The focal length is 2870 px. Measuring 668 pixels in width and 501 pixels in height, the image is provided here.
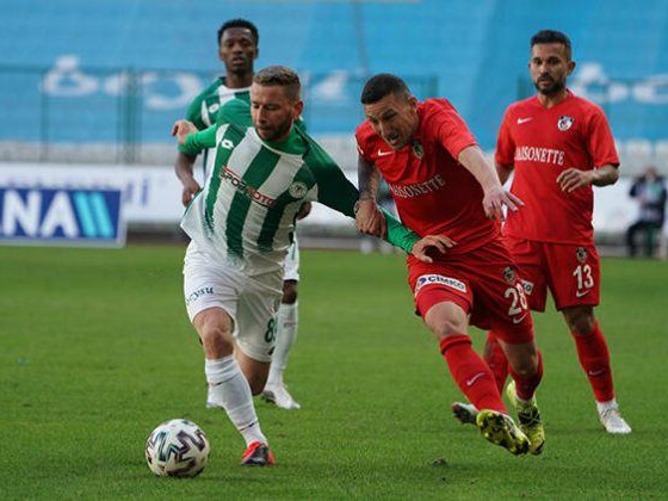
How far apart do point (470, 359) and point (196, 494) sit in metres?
1.69

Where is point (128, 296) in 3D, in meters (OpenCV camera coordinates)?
(-2.53, 0.57, 35.30)

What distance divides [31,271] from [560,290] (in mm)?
25890

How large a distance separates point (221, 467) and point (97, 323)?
1481 cm

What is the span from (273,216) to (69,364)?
7808mm

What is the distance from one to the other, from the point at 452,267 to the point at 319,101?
50166mm

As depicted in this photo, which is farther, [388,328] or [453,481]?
[388,328]

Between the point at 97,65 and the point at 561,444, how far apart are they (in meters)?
55.8

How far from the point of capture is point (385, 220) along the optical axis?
14.2 meters

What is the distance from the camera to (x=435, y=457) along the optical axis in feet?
48.6

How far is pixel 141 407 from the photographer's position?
1801 cm

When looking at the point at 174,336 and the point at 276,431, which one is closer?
the point at 276,431

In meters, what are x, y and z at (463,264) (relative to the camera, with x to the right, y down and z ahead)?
(0.65, 0.07, 14.38)

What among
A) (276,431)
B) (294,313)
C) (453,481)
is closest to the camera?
(453,481)

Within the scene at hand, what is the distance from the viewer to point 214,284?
1452 cm

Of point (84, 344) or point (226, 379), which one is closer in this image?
point (226, 379)

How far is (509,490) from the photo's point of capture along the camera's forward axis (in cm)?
1290

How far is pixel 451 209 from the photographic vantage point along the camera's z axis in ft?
47.5

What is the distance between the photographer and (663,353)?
84.1ft

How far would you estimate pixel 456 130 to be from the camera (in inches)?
540

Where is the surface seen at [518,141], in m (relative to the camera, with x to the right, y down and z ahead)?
(1.11, -0.66, 17.32)

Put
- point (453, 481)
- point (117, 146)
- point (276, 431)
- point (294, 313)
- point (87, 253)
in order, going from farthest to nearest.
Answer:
point (117, 146)
point (87, 253)
point (294, 313)
point (276, 431)
point (453, 481)

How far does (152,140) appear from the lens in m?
65.5
